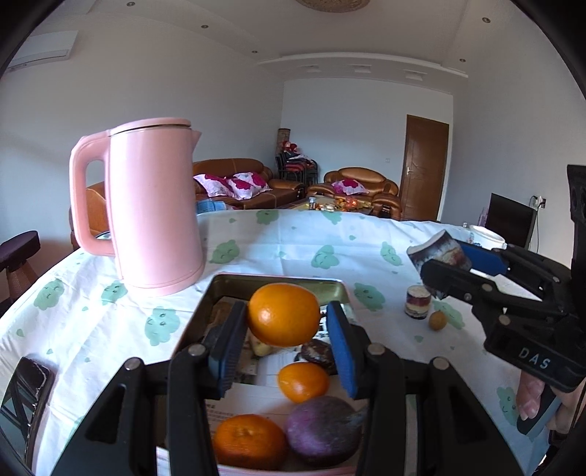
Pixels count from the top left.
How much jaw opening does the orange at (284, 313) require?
3.6 centimetres
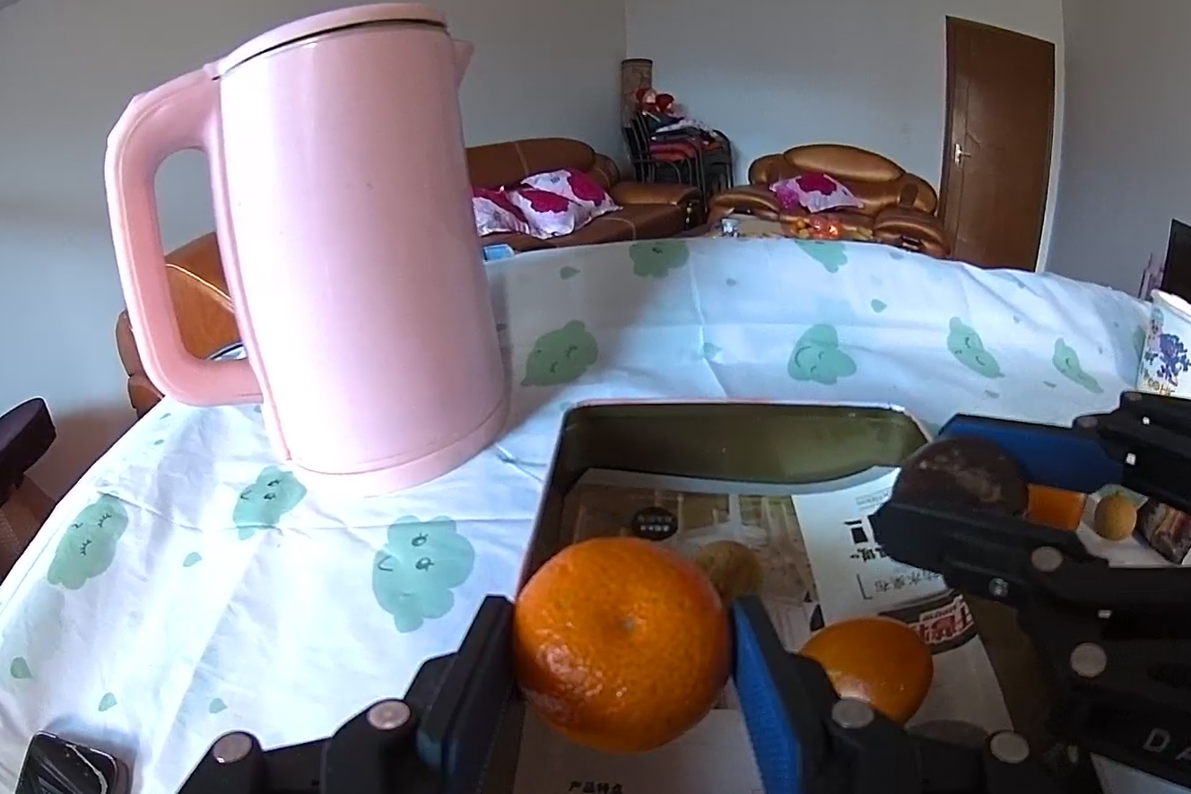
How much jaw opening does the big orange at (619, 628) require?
4.2 centimetres
